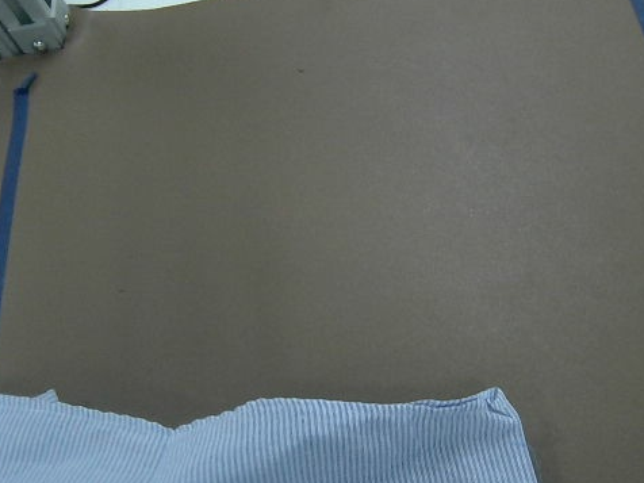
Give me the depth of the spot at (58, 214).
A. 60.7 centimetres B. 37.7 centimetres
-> B
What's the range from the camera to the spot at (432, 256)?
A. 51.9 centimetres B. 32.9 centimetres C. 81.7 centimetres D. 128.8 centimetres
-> B
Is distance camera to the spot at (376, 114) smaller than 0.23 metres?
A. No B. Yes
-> A
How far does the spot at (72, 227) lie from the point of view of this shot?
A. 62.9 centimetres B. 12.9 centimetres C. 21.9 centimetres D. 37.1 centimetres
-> D
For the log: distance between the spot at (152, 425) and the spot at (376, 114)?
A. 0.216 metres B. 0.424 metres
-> A
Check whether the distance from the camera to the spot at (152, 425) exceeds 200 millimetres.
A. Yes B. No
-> A
